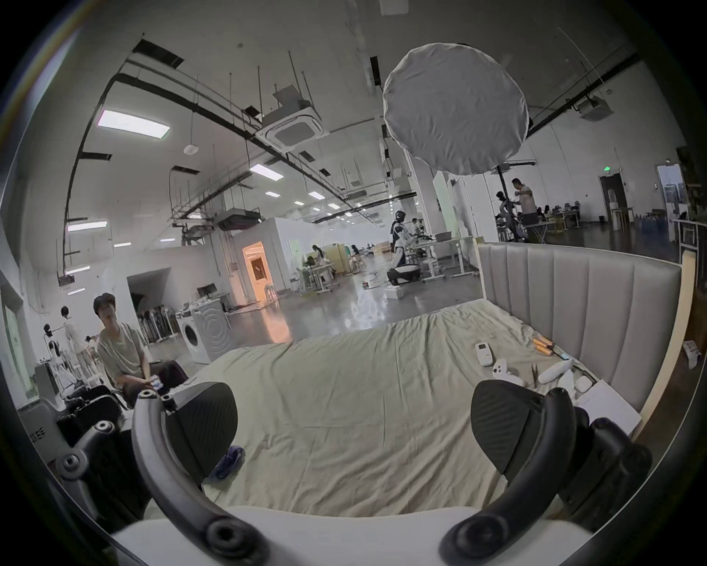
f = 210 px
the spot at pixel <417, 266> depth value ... 14 ft
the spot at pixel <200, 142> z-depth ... 13 ft
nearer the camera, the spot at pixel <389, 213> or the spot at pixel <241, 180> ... the spot at pixel <241, 180>
